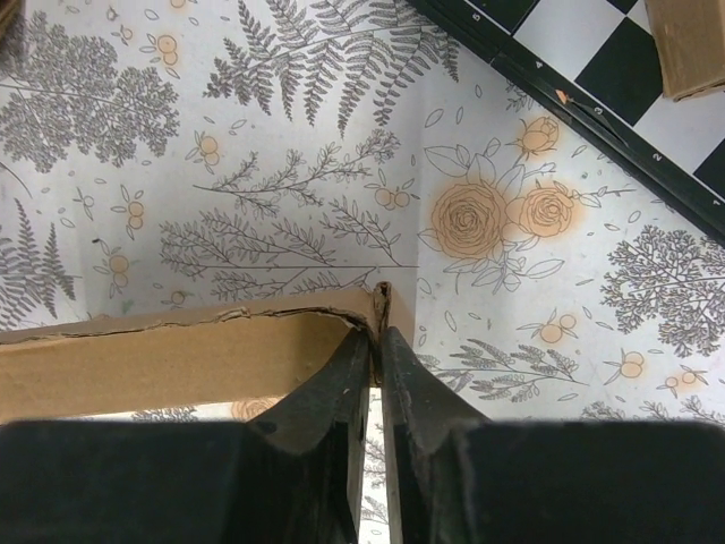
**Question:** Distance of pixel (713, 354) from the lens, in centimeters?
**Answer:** Roughly 25.4 cm.

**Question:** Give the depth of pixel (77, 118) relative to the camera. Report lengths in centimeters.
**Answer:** About 29.5 cm.

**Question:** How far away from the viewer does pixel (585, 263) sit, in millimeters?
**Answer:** Its depth is about 258 mm.

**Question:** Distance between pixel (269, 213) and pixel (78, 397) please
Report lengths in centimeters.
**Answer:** Looks like 14.8 cm.

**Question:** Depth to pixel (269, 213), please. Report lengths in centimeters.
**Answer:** That's 28.4 cm.

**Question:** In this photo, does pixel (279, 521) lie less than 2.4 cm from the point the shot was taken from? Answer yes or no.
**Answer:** no

